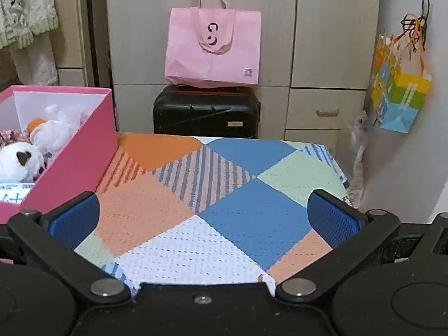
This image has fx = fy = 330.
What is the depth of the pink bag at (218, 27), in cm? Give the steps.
Actual size ≈ 31.4 cm
Endpoints: (169, 23), (260, 31)
Apparent size = √((260 − 169)² + (31 − 23)²) = 91 px
Distance = focal length × actual size / apparent size = 330 × 31.4 / 91 = 113.9 cm
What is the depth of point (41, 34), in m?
1.218
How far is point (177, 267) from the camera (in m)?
0.329
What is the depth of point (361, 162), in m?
1.230
